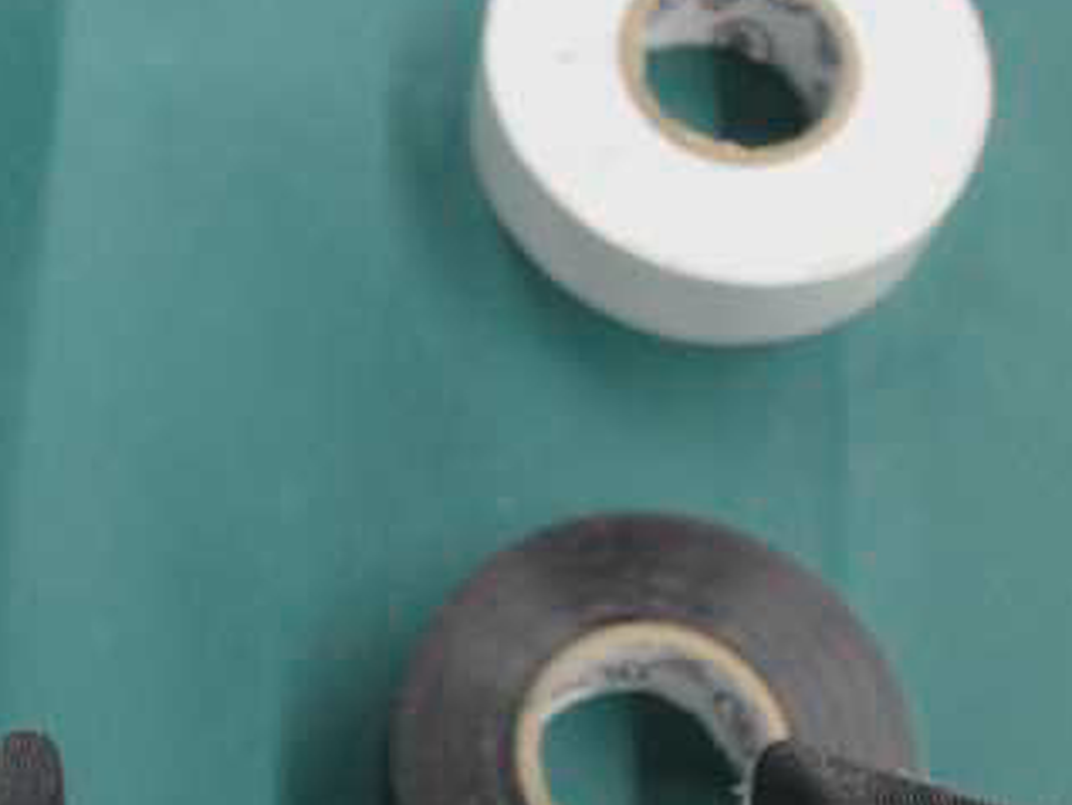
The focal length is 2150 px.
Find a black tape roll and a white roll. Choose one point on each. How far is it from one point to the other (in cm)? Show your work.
Black tape roll: at (678, 610), depth ≈ 28.7 cm
White roll: at (694, 238), depth ≈ 30.6 cm
Difference in the image plane ≈ 5.4 cm
Depth difference = 30.6 - 28.7 = 1.9 cm
Total distance = √(difference in the image plane² + depth difference²) = √(5.4² + 1.9²) = 5.7 cm
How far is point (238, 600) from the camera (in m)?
0.301
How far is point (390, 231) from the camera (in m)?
0.322
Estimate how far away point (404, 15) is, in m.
0.334
